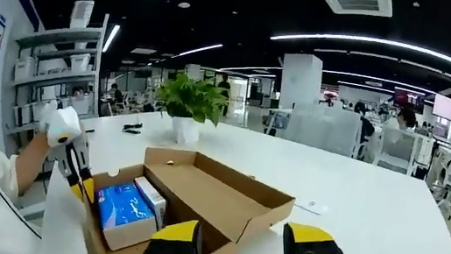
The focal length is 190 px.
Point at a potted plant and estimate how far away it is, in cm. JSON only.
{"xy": [193, 102], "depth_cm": 80.7}
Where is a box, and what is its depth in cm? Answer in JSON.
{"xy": [127, 218], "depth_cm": 24.7}
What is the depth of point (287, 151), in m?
0.892
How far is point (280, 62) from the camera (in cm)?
501.2
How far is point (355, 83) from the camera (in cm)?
449.1
